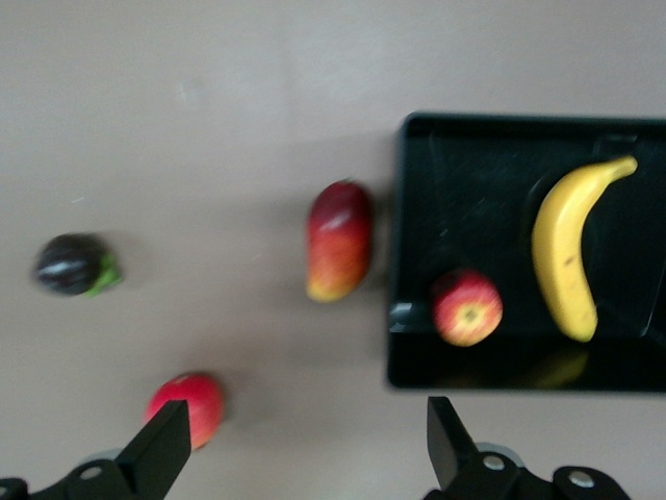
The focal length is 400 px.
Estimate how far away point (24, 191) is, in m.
0.416
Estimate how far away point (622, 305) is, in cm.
44.6
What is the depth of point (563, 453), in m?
0.512
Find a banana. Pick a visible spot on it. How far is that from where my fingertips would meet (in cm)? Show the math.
Where the fingertips would meet: pixel (310, 407), depth ≈ 16.4 cm
Banana: pixel (565, 208), depth ≈ 38.0 cm
Forward = object depth − fingertip depth = 38.0 − 16.4 = 21.6 cm
Right of the fingertips ≈ 22.8 cm
Down from the fingertips ≈ -10.6 cm
Total distance = √(forward² + right² + down²) = √(21.6² + 22.8² + (-10.6)²) = 33.1 cm
